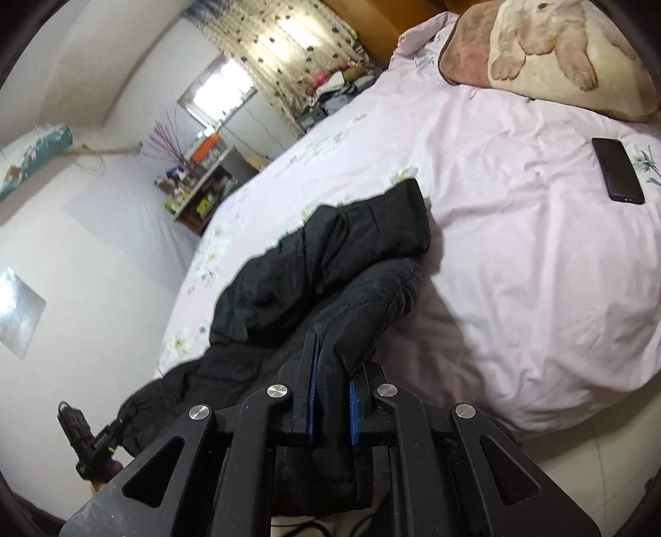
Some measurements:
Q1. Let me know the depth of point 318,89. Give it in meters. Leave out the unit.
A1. 1.45

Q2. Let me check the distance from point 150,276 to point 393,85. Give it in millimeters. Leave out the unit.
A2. 1833

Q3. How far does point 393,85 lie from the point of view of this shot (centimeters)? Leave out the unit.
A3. 85

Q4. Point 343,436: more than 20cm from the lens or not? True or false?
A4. False

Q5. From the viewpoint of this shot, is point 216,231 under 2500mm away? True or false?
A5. True

